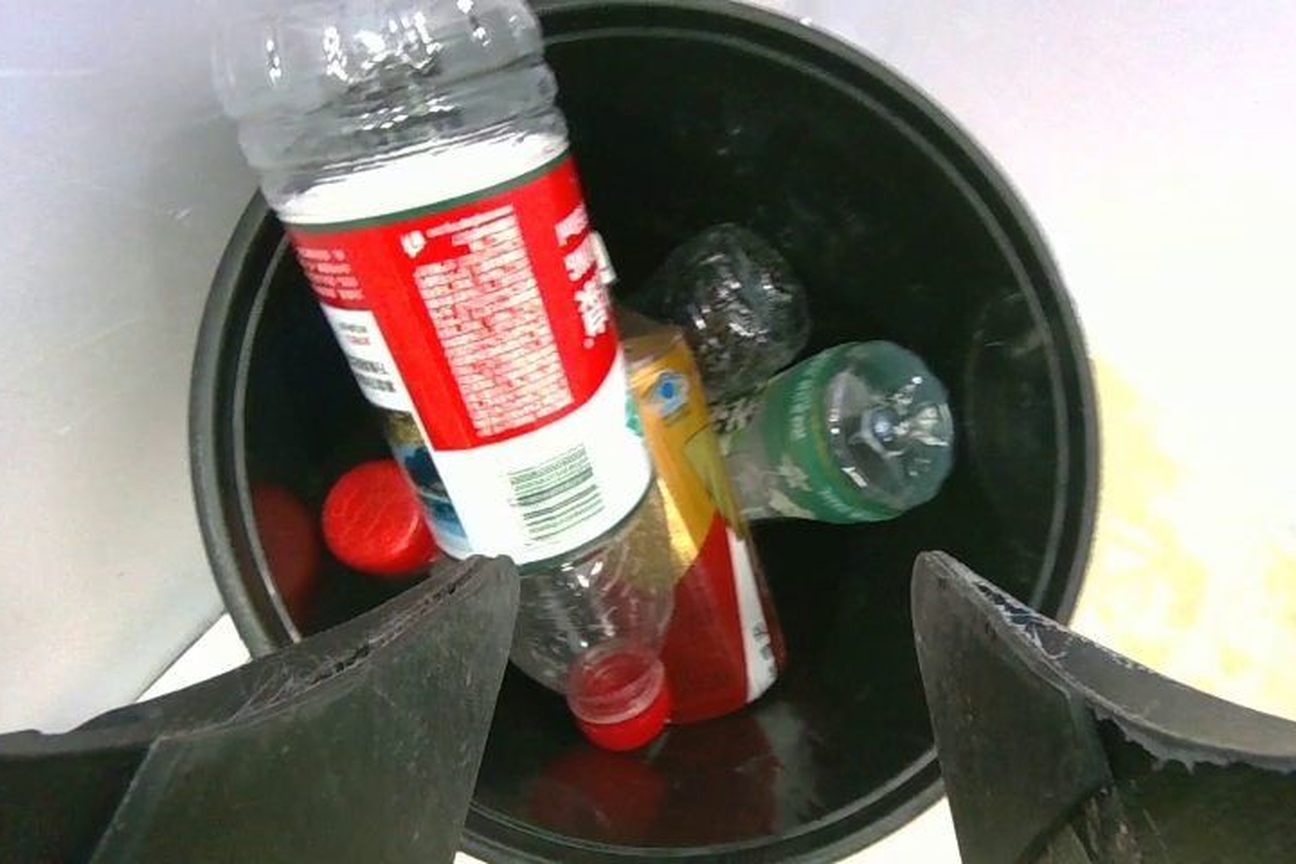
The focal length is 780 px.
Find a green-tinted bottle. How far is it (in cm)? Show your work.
Pixel: (850, 432)
Opposite edges: (832, 349), (844, 523)
Size in the image = √((844 − 832)² + (523 − 349)²) = 174 px
True size ≈ 6.1 cm
Depth = focal length × true size / size in the image = 780 × 6.1 / 174 = 27.3 cm
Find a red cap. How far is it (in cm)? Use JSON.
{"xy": [378, 517], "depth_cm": 21.2}
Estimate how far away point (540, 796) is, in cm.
20.1
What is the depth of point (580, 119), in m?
0.24
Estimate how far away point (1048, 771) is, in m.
0.08
